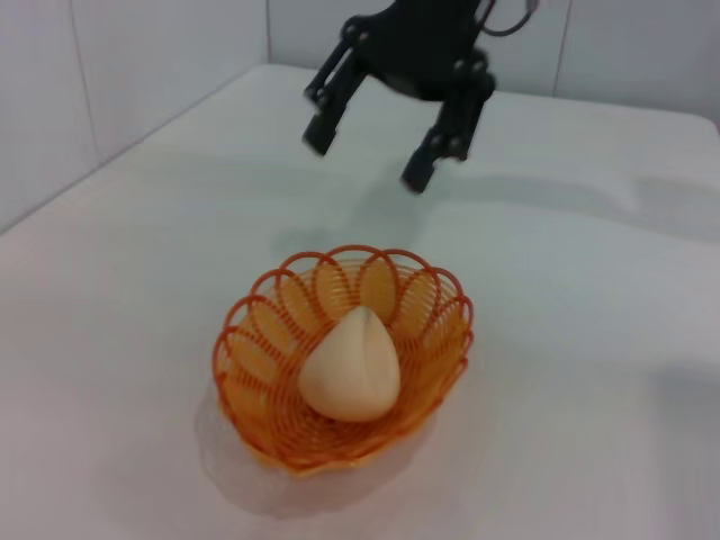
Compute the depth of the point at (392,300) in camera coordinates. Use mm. Around 417mm
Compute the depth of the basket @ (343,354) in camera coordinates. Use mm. Around 337mm
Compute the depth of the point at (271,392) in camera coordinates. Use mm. Around 365mm
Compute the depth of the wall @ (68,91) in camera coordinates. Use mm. Around 555mm
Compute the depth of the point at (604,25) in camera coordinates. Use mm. Around 773mm
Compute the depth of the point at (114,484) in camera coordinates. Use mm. Around 330mm
